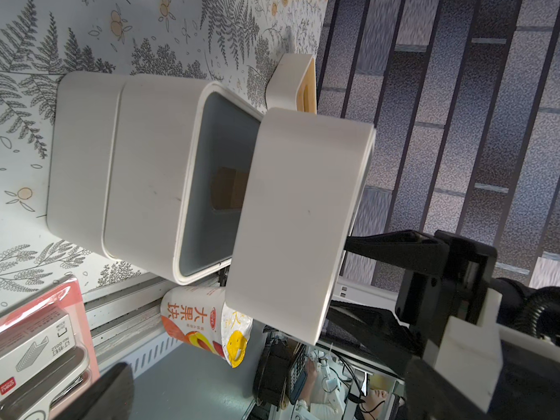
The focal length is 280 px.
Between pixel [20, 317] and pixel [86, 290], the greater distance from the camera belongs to pixel [86, 290].
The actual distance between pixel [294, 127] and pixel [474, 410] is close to 12 centimeters.
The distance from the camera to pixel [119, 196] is 18 centimeters.
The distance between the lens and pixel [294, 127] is 15 centimeters.
